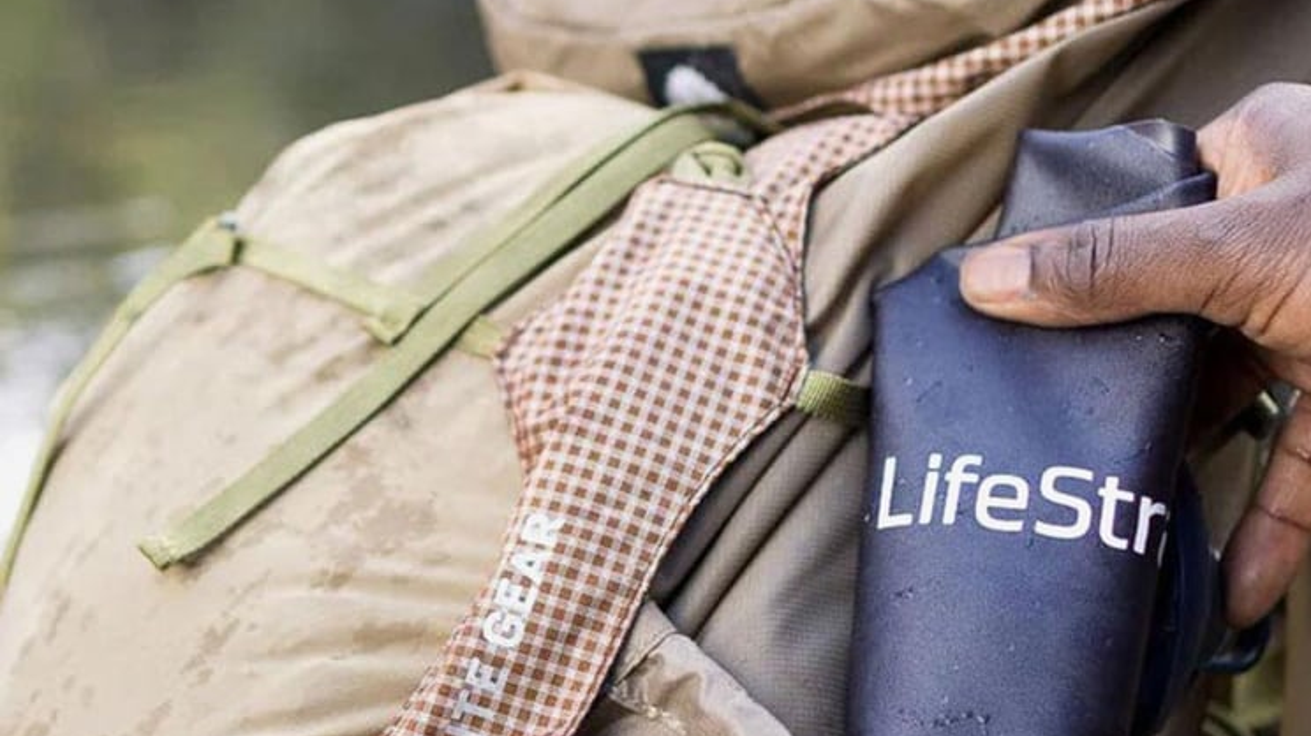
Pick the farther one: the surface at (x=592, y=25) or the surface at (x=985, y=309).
the surface at (x=592, y=25)

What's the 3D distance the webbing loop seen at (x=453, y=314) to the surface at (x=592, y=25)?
17.9cm

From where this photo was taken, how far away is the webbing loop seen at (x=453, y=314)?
90.2cm

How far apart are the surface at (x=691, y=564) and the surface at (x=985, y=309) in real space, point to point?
9.9cm

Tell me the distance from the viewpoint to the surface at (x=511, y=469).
86.7cm

